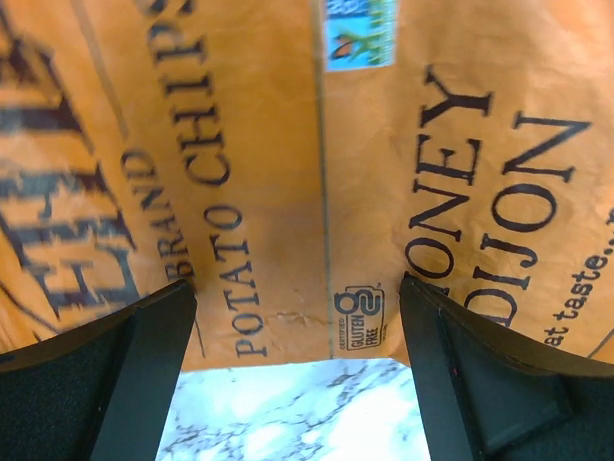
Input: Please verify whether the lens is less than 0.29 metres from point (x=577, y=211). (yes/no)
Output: Yes.
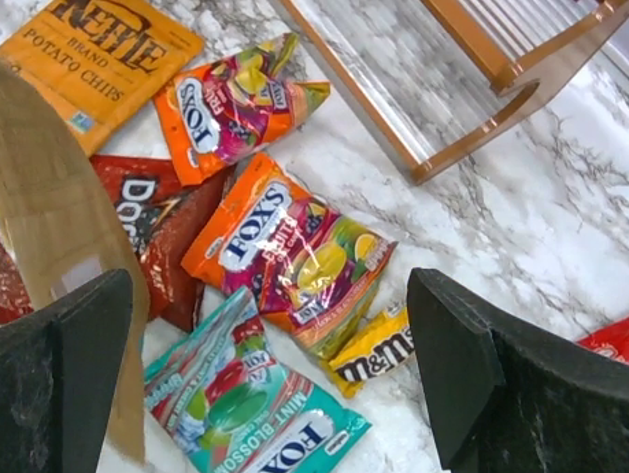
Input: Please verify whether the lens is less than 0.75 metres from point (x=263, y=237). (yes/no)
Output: Yes.
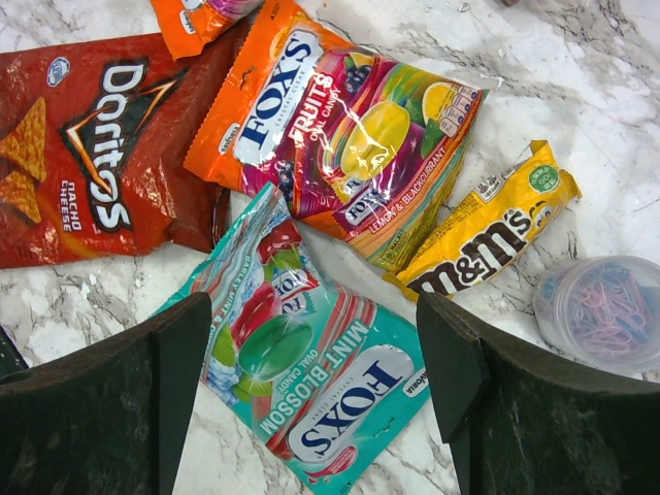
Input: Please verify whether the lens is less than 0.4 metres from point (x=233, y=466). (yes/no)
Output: Yes.
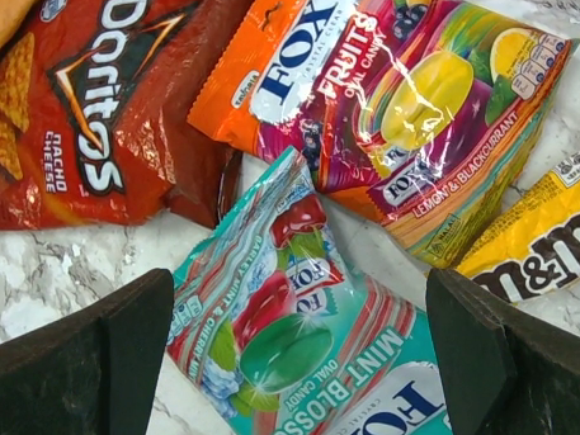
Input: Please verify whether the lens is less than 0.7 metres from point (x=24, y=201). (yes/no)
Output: Yes.
